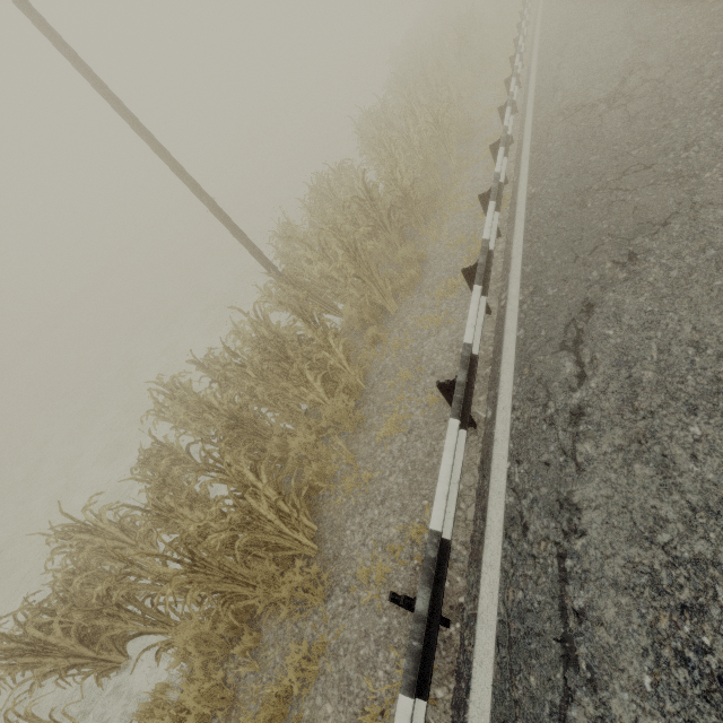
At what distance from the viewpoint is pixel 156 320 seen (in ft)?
69.6

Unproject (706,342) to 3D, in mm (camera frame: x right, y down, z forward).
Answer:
(3248, -175, 3402)

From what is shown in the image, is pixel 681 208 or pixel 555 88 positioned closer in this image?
pixel 681 208

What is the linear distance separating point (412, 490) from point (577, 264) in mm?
3778

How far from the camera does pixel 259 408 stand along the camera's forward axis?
21.4ft

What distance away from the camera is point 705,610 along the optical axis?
7.79 ft

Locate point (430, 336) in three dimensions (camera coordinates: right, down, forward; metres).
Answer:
(1.16, -0.42, 6.02)

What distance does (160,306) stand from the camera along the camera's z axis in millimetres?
23109

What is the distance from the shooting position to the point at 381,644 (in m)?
3.49

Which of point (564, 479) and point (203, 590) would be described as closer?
point (564, 479)

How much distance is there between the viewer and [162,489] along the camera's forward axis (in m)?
5.80

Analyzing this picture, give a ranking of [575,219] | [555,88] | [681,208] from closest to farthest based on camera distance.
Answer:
[681,208] → [575,219] → [555,88]

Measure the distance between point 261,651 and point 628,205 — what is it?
747 cm

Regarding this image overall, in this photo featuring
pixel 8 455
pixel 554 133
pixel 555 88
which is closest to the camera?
pixel 554 133

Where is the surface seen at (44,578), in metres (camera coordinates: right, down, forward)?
(-7.73, 5.31, 8.82)

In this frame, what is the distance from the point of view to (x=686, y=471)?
288cm

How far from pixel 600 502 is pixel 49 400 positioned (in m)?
30.4

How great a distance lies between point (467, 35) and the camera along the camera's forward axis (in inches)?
550

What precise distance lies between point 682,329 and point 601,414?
1.20 metres

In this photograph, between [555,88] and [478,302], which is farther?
[555,88]

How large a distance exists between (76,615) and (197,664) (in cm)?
250

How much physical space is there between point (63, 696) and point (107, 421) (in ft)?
32.7

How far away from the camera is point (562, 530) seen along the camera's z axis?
3119 millimetres
